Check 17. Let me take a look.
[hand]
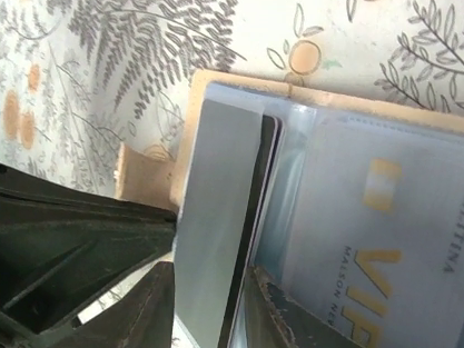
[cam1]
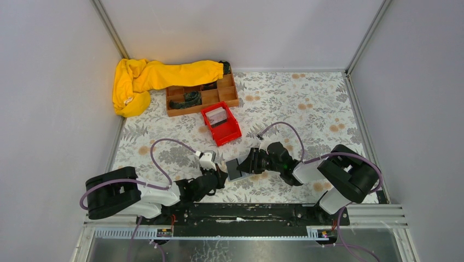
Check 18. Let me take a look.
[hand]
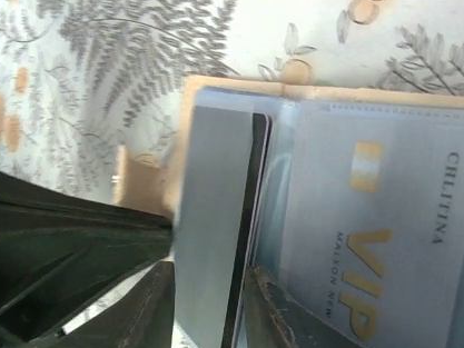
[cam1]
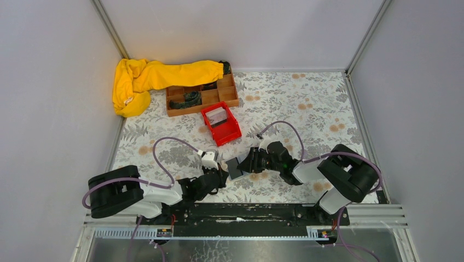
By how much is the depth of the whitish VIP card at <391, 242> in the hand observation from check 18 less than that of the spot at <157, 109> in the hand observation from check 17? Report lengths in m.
0.107
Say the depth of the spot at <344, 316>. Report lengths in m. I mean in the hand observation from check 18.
0.129
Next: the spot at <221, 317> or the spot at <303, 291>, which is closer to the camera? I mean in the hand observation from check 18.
spot at <303, 291>
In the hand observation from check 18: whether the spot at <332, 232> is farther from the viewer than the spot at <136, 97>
no
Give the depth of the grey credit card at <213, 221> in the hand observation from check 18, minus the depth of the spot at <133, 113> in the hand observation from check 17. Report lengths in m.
-0.076
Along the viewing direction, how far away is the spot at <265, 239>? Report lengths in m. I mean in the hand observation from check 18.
0.150
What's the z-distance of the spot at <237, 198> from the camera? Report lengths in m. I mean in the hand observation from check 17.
0.162
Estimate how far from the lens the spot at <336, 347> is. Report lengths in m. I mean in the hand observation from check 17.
0.081
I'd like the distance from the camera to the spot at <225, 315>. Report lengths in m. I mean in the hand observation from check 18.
0.162
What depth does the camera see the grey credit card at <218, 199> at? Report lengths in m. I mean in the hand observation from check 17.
0.170
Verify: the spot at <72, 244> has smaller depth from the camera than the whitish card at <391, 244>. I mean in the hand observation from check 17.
no
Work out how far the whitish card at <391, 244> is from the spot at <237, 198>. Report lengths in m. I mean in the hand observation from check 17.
0.056
